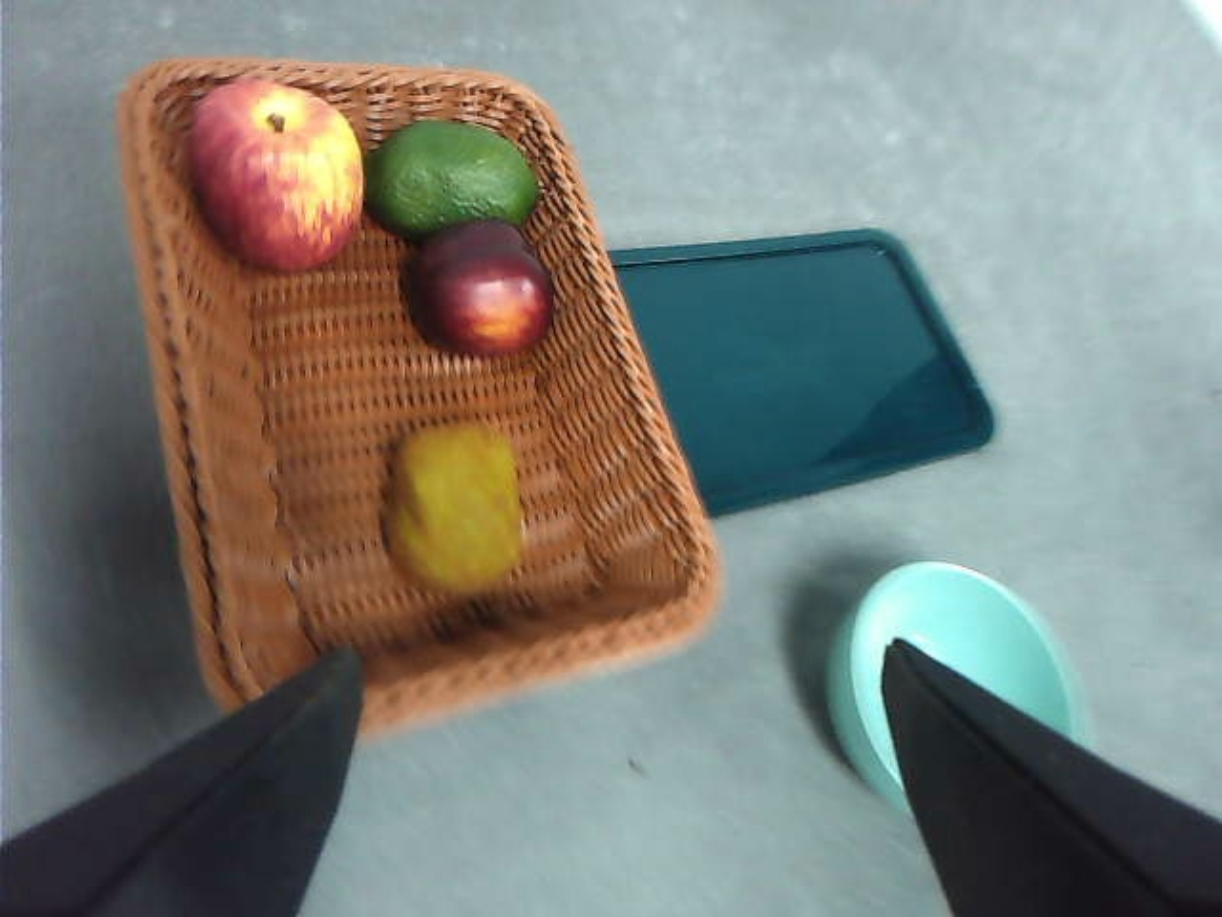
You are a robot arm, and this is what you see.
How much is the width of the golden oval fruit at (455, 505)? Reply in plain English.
5.4 centimetres wide.
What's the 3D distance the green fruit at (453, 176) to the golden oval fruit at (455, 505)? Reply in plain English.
Close to 16.2 centimetres.
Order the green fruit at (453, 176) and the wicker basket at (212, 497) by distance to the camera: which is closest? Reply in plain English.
Should be the wicker basket.
